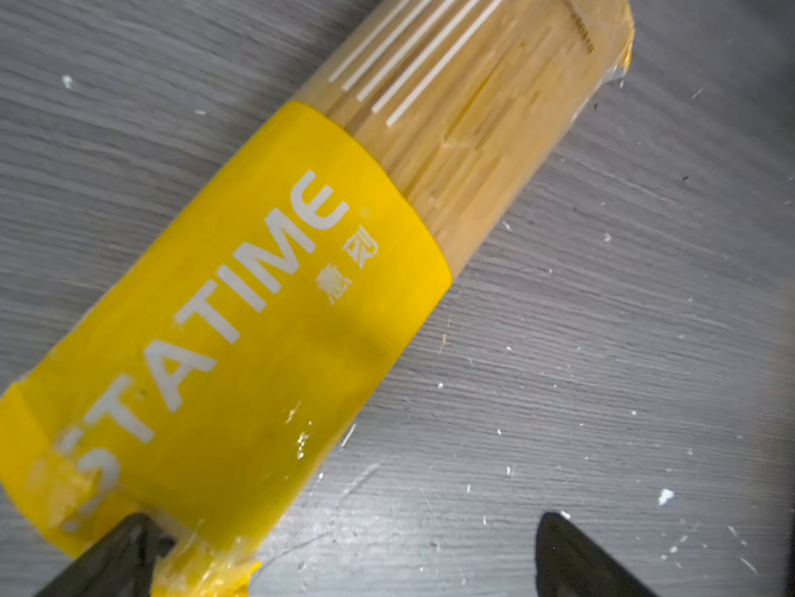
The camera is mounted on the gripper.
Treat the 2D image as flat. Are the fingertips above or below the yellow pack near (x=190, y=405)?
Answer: Below.
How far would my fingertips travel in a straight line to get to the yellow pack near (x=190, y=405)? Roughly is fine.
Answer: 5 cm.
